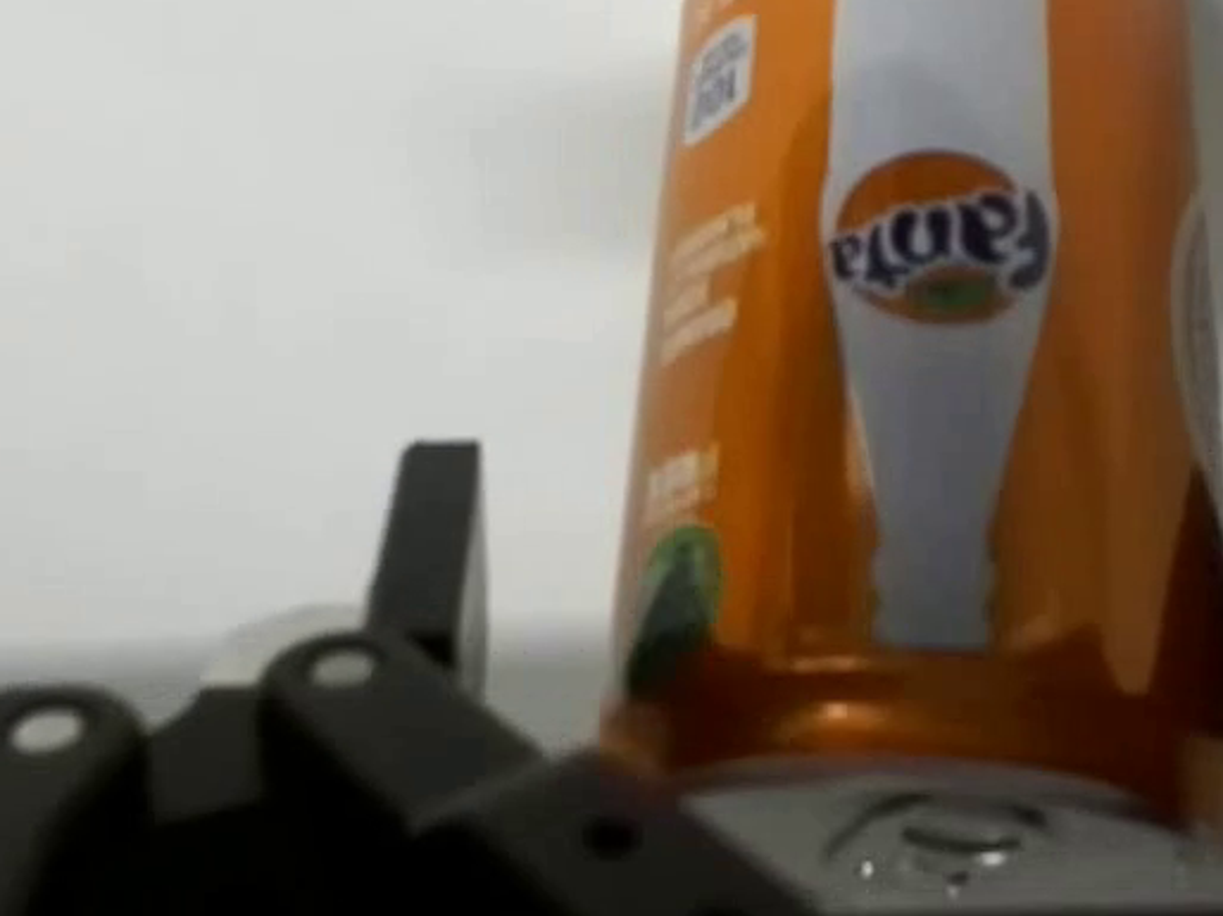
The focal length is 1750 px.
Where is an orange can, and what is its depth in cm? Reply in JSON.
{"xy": [926, 536], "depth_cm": 14.8}
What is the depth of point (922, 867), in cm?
13.6
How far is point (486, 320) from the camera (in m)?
0.269
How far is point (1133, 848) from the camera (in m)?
0.139
